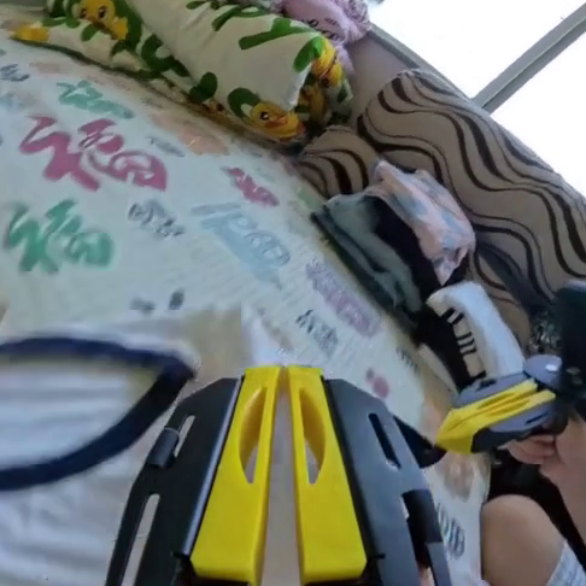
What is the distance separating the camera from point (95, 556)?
0.539ft

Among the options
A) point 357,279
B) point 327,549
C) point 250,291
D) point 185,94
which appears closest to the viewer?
point 327,549

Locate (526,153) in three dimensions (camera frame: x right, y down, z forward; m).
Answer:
(0.815, -0.530, 1.008)

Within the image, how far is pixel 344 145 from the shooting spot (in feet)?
3.837

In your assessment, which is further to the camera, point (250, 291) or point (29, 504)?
point (250, 291)

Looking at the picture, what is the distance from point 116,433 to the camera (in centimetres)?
24.0

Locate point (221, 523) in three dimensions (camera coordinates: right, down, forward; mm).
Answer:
(-15, 48, 60)

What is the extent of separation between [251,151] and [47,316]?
89.9 cm

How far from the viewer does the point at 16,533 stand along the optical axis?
0.141 metres

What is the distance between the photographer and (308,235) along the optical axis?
2.675ft

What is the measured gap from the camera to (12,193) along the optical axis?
1.078 ft

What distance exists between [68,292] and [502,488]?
928mm

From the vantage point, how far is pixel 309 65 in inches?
34.64

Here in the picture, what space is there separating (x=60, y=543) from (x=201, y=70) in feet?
3.755

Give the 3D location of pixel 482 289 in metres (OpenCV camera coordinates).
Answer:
(0.536, -0.026, 0.884)

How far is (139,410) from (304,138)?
1.218 metres

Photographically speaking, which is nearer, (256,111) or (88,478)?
(88,478)

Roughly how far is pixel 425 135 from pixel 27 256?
1.199 metres

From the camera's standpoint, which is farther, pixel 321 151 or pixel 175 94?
pixel 321 151

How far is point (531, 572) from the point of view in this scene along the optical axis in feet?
1.269

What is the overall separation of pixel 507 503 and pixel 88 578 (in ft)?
2.409

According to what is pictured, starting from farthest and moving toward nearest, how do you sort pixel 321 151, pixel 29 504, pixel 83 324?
1. pixel 321 151
2. pixel 83 324
3. pixel 29 504

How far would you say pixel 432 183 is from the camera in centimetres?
98.0
